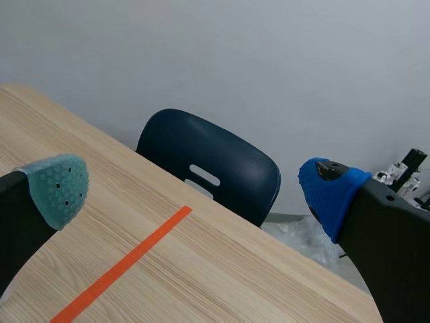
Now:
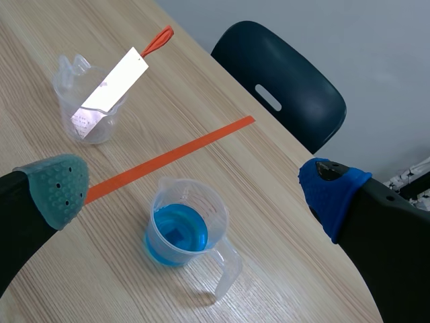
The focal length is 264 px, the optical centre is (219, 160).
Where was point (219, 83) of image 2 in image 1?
[147, 179]
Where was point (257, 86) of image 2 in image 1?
[191, 166]
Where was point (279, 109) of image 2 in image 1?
[218, 184]
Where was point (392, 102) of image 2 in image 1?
[324, 142]
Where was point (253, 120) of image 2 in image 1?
[190, 210]
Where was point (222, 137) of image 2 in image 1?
[157, 242]
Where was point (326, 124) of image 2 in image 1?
[267, 190]
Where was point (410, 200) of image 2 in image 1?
hidden
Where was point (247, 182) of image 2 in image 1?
[194, 288]
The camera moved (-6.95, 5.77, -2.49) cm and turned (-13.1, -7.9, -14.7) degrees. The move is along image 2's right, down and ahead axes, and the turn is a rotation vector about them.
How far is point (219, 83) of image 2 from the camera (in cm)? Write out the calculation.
In image 1: (147, 179)
Lens distortion: small
Without the rotation = (147, 179) rotated by (13.1, 7.9, 14.7) degrees = (189, 105)
Parallax in x = 189 − 219 = -30 px
Pixels from centre = 189 − 219 = -30 px
Depth = (focal length × move right − pixels from centre × move ahead) / parallax = (264 × (-6.95) − (-30) × (-2.49)) / (-30) = (-1834.8 − 74.7) / (-30) = -1909.5 / (-30) = 63.6 cm
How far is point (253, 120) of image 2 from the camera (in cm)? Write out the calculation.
In image 1: (190, 210)
Lens distortion: small
Without the rotation = (190, 210) rotated by (13.1, 7.9, 14.7) degrees = (223, 145)
Parallax in x = 223 − 253 = -30 px
Pixels from centre = 223 − 219 = 4 px
Depth = (focal length × move right − pixels from centre × move ahead) / parallax = (264 × (-6.95) − 4 × (-2.49)) / (-30) = (-1834.8 − (-9.96)) / (-30) = -1824.84 / (-30) = 60.8 cm
